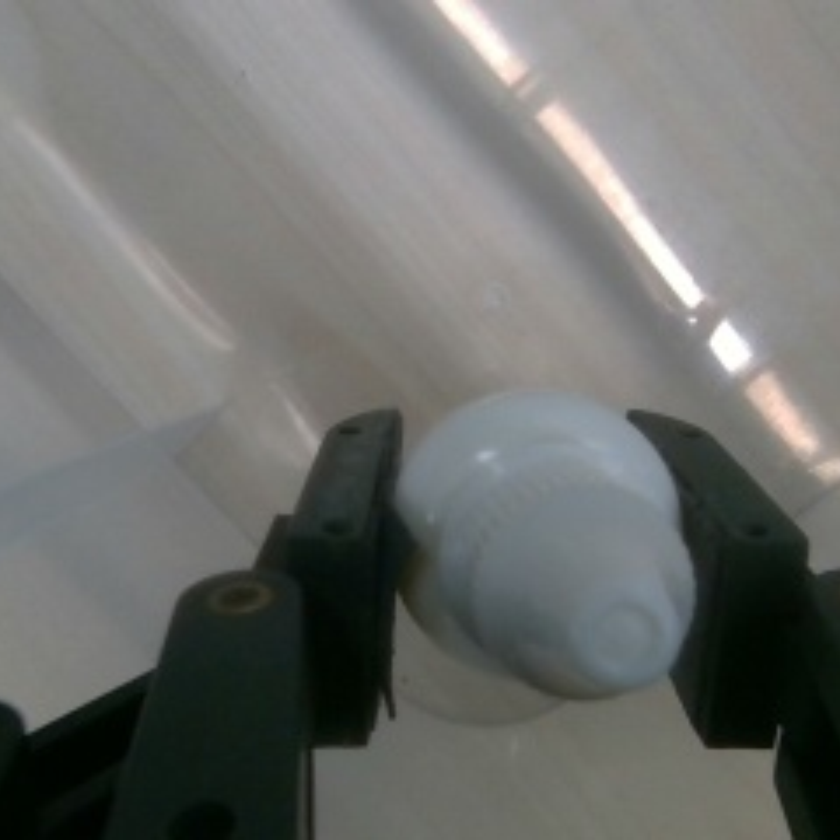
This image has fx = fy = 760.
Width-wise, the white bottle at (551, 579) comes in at 2.7 cm.
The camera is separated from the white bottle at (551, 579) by 6.6 cm.
